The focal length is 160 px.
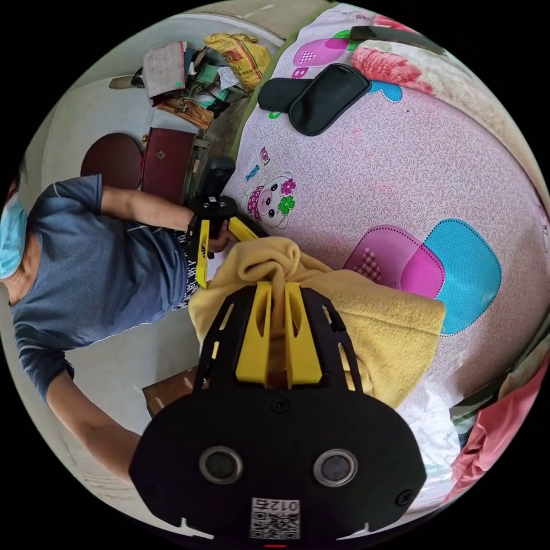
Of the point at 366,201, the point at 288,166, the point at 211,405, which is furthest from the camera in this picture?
the point at 288,166

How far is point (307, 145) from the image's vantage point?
0.966ft

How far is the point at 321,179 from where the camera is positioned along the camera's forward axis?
11.59 inches

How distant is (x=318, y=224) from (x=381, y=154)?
19.1cm

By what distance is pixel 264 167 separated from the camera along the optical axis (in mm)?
397

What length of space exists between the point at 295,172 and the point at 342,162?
119 mm

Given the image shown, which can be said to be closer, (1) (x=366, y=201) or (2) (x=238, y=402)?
(2) (x=238, y=402)

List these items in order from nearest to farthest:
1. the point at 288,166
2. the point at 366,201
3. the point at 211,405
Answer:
the point at 211,405 < the point at 366,201 < the point at 288,166

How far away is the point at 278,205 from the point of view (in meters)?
0.377

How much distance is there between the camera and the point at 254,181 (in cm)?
42.7

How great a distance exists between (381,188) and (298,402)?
12.54 inches

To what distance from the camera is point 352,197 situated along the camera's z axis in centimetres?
25.9

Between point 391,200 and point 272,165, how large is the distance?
0.318m

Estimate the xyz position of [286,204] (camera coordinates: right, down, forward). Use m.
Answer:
(0.026, -0.181, 0.362)

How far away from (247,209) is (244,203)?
0.024 meters

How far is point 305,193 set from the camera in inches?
12.86

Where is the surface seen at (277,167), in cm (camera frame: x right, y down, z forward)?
(0.4, -30.1, 36.7)

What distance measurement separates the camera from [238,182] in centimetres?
47.3

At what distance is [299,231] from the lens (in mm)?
346

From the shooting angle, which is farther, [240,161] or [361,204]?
[240,161]

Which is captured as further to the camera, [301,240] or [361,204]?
[301,240]

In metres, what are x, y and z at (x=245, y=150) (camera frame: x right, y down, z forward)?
(-0.102, -0.432, 0.429)

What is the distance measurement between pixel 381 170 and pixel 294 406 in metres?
0.342
